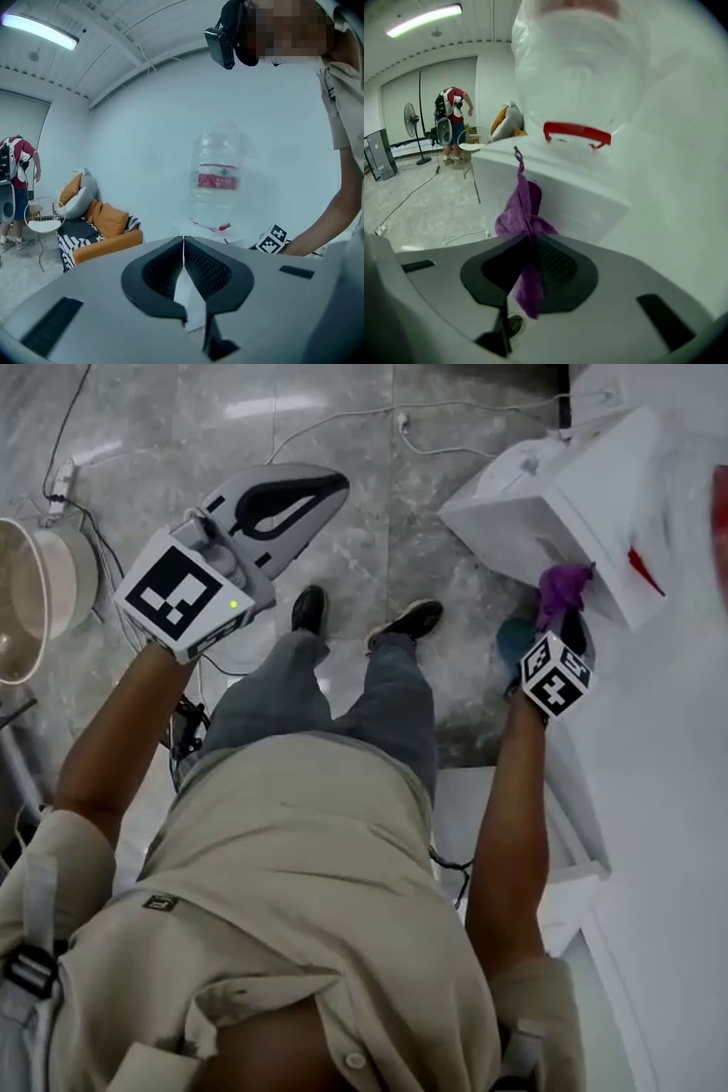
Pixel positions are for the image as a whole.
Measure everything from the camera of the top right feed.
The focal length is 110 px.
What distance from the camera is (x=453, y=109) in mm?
1162

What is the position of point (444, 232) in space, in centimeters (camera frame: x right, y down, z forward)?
(-97.9, 50.3, 72.2)

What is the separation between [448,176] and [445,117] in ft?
3.347

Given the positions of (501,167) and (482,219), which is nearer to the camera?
(501,167)

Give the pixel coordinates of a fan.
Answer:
[414,129]

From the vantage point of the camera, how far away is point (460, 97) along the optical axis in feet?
3.671

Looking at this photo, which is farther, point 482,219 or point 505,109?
point 505,109

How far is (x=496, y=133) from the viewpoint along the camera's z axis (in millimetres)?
1568

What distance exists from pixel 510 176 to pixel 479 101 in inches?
129.04

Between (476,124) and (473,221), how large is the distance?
9.095 ft

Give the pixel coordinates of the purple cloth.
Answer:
(524, 214)

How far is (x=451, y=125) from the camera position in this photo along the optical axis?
128.4cm

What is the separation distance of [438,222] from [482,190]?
1212 mm

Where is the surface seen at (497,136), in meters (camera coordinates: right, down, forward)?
(-0.790, -0.758, 1.586)

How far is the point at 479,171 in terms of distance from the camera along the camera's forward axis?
0.605ft

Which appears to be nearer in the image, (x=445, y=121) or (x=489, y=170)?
(x=489, y=170)

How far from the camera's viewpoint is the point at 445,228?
29.63 inches

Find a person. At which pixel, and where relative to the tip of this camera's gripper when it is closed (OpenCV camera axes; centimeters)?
(453, 117), offset (-150.0, -114.4, 113.3)

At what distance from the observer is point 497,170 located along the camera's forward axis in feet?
0.545

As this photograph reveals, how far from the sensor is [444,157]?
1.605 meters
